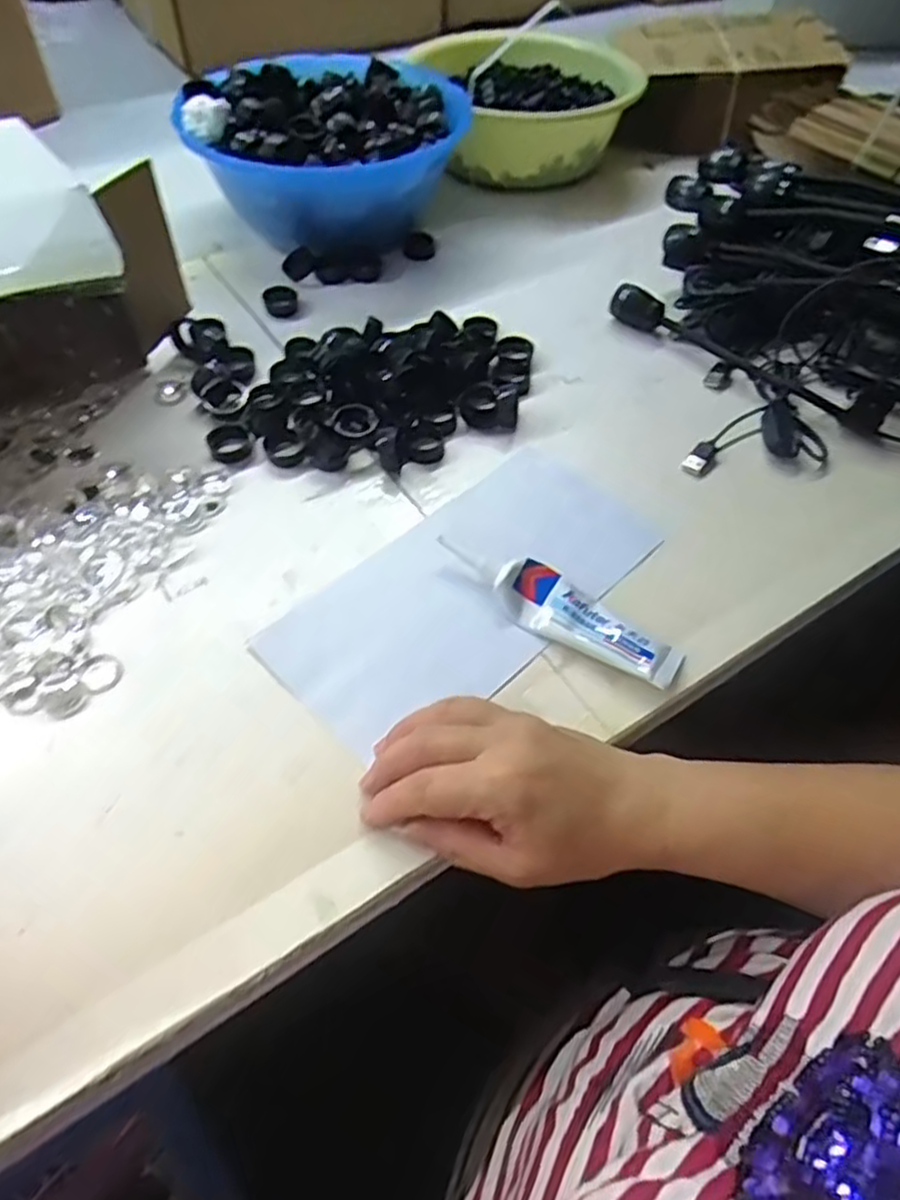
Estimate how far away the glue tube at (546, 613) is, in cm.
41.0
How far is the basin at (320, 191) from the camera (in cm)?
63.6
